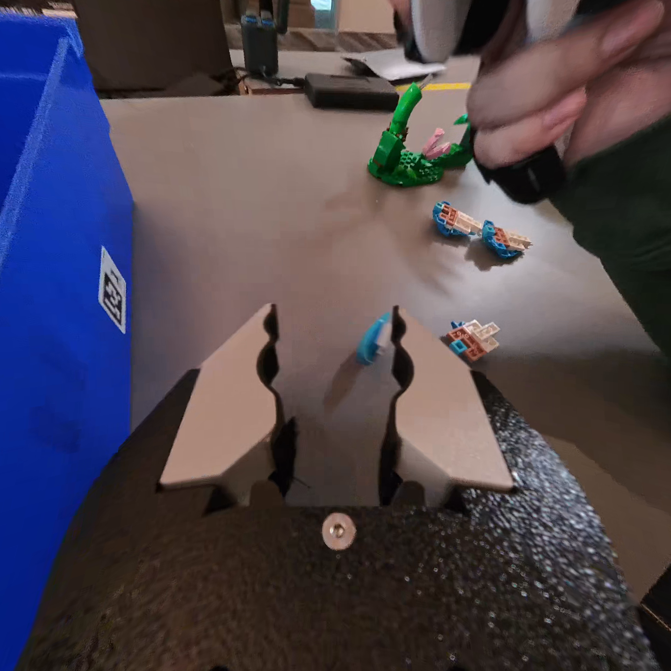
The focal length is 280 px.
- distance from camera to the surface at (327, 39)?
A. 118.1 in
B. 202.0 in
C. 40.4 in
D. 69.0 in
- A
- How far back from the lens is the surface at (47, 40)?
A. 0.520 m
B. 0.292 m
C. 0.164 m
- C
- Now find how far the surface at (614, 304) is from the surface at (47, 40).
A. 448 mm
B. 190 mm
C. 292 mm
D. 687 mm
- A
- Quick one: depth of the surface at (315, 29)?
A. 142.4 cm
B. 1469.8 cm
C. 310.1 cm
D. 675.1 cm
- C
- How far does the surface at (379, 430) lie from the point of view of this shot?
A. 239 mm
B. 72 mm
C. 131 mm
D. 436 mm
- B
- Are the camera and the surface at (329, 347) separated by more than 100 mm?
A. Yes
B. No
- A
